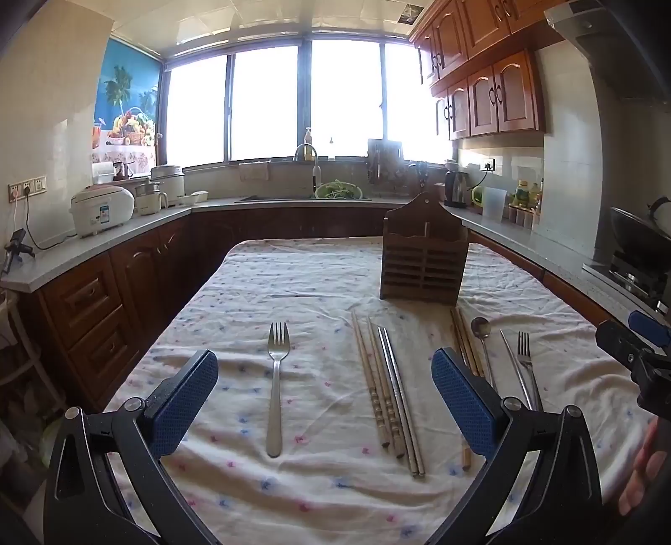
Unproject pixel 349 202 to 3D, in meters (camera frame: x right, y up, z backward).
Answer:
(0.144, 0.401, -1.379)

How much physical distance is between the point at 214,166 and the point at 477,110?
199.2cm

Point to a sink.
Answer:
(302, 197)

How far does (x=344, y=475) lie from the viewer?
16.0 cm

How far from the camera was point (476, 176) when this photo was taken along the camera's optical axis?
1.649 meters

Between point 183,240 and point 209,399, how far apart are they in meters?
1.346

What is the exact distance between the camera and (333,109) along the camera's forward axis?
1822mm

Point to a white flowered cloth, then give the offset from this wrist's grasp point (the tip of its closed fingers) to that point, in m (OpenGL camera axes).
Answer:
[294,285], offset (-0.054, 0.015, -0.364)

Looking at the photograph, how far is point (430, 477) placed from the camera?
148 millimetres

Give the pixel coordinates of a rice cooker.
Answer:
[100,208]

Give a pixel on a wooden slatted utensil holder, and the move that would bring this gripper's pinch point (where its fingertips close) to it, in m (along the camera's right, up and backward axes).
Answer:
(424, 262), offset (0.168, 0.056, -0.276)

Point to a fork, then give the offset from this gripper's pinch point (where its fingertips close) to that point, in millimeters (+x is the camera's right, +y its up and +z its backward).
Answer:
[277,377], offset (-50, -78, -136)

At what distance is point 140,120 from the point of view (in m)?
1.461

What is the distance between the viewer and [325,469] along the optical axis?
166 millimetres

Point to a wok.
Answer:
(642,247)

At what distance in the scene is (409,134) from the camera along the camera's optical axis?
1.876 metres

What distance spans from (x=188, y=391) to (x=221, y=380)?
209mm

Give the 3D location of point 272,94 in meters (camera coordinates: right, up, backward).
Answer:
(-0.427, 1.530, -1.780)

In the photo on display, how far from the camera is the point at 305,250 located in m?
0.699

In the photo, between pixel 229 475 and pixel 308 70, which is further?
pixel 308 70

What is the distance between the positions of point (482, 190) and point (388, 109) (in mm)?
1254

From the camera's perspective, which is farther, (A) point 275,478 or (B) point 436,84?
(B) point 436,84

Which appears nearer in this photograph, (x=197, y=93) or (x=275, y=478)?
(x=275, y=478)
